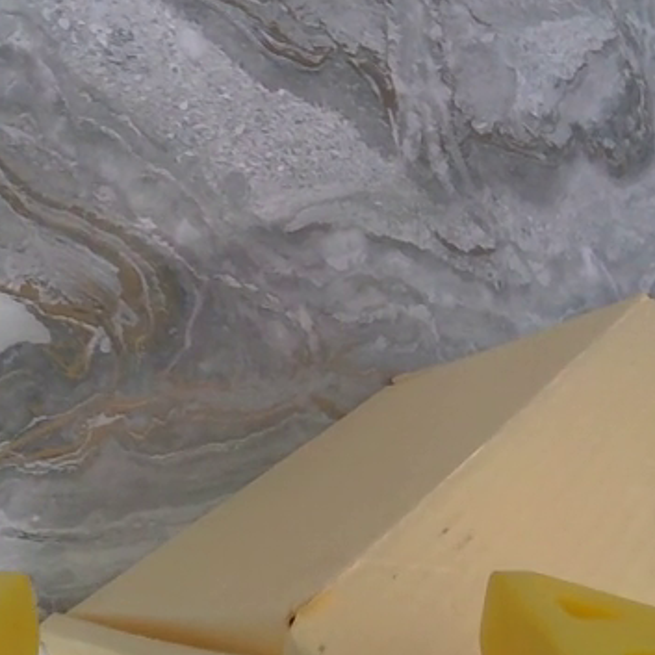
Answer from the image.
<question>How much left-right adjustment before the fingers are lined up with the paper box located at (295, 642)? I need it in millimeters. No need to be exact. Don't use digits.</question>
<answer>Five millimetres to the right</answer>
